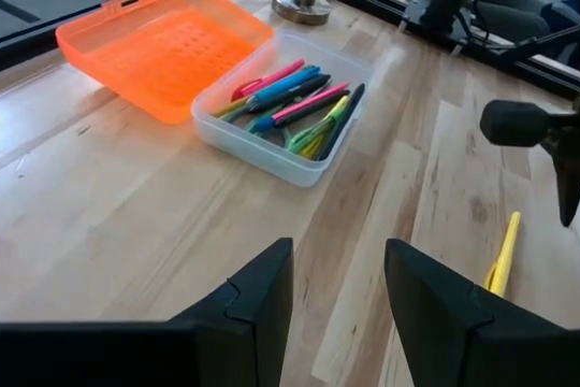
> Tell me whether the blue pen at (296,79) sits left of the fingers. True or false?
True.
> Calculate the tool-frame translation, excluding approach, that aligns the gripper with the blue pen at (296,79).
Left 3.0cm / up 4.6cm.
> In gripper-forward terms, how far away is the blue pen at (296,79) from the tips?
Approx. 33.0cm.
